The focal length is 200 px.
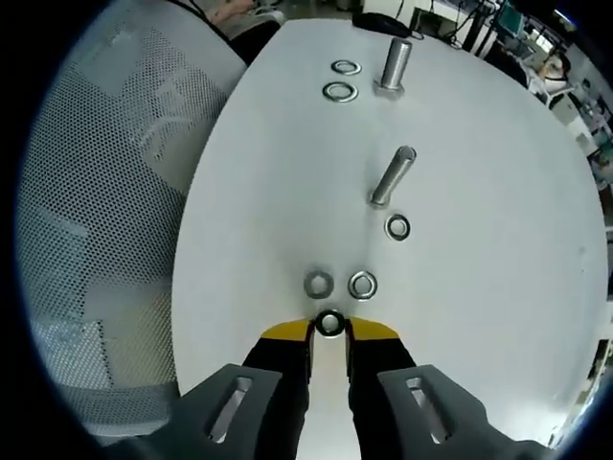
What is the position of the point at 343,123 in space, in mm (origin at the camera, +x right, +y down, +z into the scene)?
(20, -94, 159)

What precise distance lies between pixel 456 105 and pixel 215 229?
0.943ft

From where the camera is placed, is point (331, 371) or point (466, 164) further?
point (466, 164)

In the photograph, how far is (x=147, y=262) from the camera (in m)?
0.139

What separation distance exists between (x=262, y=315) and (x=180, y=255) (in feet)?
0.277

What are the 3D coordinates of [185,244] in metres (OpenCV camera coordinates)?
(-0.110, 0.011, 0.138)

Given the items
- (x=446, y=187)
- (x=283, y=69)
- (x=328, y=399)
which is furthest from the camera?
(x=283, y=69)

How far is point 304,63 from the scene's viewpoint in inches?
7.39

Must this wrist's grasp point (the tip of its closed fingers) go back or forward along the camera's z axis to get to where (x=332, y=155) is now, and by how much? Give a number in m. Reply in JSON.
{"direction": "forward", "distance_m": 0.023}

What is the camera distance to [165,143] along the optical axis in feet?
0.518

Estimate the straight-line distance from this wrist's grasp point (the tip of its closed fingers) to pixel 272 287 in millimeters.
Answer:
47

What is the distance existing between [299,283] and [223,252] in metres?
0.060

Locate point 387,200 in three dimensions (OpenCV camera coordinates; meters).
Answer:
(0.045, -0.021, 0.132)

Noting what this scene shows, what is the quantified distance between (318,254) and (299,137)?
98mm

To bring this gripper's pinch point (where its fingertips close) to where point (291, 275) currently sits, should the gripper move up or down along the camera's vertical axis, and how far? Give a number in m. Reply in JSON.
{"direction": "up", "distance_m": 0.026}

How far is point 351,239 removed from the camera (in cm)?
13.5

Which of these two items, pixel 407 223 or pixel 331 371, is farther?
pixel 407 223

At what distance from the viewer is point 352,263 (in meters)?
0.132

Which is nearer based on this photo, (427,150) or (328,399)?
(328,399)

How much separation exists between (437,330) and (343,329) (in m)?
0.072

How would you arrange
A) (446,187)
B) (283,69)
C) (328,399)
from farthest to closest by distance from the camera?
(283,69)
(446,187)
(328,399)

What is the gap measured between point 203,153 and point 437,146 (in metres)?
0.217

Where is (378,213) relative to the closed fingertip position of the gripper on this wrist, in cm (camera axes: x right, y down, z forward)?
(2.9, -6.8, 1.1)

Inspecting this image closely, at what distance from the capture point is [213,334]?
0.397 feet

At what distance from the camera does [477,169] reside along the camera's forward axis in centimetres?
14.8

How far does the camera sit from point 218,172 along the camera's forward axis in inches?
5.97

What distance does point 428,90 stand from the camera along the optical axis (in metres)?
0.174
